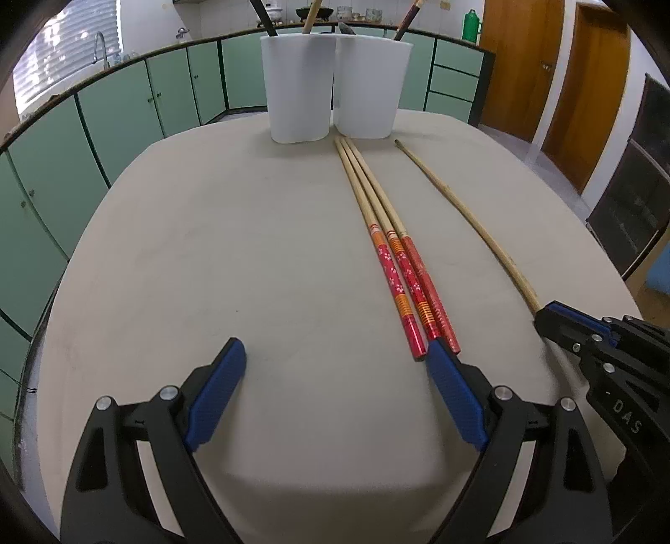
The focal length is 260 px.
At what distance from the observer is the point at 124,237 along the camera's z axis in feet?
0.523

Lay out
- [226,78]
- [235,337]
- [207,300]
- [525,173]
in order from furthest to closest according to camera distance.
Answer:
[226,78] → [525,173] → [207,300] → [235,337]

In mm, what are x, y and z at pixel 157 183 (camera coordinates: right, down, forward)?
(-187, -95, 208)

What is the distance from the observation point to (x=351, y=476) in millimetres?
81

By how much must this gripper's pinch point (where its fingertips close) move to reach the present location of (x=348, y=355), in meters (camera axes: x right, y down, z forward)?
(0.006, 0.003, -0.016)

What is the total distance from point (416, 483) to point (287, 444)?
5.8 centimetres

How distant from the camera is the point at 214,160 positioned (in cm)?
22.7

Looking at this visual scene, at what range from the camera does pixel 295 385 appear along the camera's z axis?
10.5 centimetres

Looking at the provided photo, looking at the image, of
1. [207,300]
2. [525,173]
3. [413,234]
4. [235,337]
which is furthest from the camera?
[525,173]

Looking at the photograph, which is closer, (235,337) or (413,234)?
(235,337)

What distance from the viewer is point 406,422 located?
0.313 feet

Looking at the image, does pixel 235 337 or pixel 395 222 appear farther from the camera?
pixel 395 222

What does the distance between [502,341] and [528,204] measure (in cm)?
17.2

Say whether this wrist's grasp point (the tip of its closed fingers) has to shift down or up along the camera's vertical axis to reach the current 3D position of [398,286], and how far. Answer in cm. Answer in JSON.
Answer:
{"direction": "up", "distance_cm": 2.8}

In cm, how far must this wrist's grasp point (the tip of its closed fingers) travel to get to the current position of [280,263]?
5.4

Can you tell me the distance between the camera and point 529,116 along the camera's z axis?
1.717m

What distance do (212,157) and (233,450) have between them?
0.263 meters

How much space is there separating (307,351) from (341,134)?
0.789 ft

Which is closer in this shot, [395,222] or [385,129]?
[395,222]

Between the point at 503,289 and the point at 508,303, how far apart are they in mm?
10

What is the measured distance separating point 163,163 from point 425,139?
1.035 ft

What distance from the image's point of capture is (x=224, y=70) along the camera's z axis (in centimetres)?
147.3

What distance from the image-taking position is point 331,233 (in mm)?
161

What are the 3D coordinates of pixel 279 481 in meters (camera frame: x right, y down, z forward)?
(-0.024, 0.085, 0.078)

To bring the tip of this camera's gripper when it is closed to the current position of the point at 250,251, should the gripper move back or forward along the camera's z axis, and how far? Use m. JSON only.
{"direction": "forward", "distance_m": 0.020}

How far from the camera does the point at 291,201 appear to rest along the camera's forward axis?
18.1 cm

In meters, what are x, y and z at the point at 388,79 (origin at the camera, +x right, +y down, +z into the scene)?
(0.051, -0.192, 0.198)
